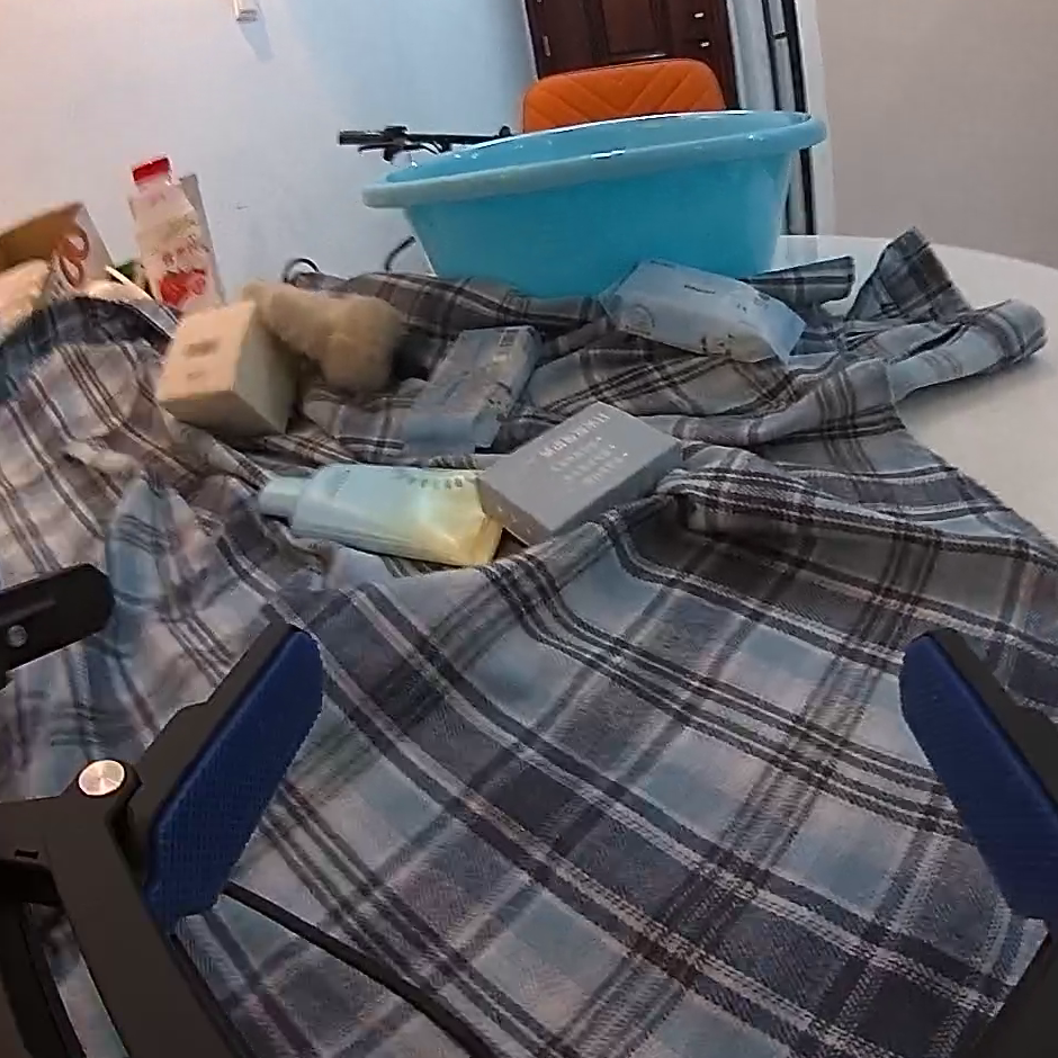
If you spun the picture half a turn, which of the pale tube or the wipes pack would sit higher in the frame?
the pale tube
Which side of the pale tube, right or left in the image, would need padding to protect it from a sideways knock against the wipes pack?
right
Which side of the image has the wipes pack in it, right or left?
right
